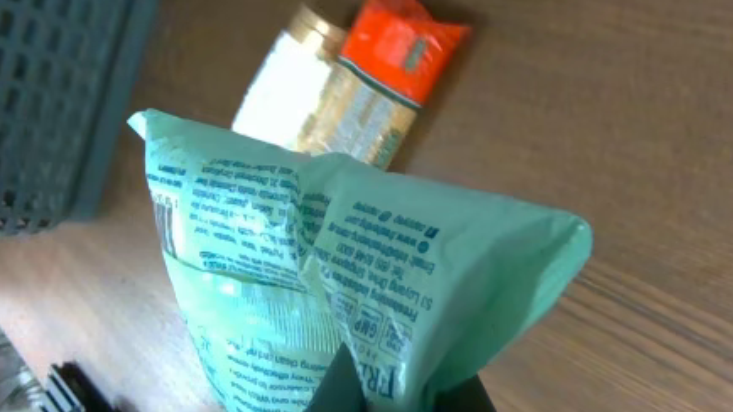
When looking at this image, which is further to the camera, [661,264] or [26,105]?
[26,105]

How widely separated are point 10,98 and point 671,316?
626 millimetres

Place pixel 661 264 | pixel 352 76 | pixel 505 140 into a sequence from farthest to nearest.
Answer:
pixel 352 76 > pixel 505 140 > pixel 661 264

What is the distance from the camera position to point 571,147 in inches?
13.01

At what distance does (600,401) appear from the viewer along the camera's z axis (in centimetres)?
31.0

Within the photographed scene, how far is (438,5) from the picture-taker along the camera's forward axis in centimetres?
40.1

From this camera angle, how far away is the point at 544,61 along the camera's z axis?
0.345 meters

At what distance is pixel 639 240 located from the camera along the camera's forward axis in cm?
30.2

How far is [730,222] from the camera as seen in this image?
0.903ft

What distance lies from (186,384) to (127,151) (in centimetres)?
28.3

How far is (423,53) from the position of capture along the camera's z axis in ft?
1.229

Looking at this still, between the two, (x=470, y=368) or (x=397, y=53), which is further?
(x=397, y=53)

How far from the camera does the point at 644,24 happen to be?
12.14 inches

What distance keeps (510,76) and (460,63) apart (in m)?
0.042

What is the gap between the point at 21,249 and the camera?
0.816 m

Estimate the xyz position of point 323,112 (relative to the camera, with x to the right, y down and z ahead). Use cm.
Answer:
(-3.2, -7.2, 41.8)

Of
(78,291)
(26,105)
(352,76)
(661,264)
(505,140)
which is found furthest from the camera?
(78,291)

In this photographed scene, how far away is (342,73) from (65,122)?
38.6cm

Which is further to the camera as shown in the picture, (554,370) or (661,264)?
(554,370)

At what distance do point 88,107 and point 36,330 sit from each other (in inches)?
12.69

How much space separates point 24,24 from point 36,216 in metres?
0.219

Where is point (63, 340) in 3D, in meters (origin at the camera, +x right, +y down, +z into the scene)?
(-0.372, 0.164, 0.710)

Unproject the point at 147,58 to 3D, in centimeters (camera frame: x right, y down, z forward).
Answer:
(-25.8, -17.6, 65.4)
